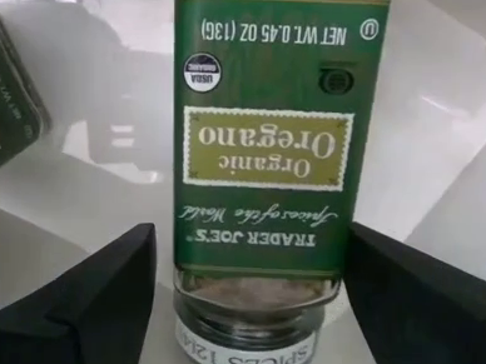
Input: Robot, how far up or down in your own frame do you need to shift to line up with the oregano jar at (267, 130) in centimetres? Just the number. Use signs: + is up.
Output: 3.5
